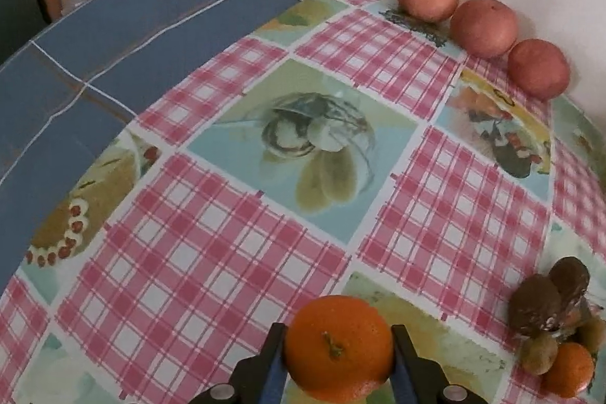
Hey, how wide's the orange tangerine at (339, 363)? around 35 mm
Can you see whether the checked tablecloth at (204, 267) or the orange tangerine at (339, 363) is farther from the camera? the checked tablecloth
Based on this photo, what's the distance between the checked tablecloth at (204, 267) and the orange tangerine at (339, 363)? around 91 mm
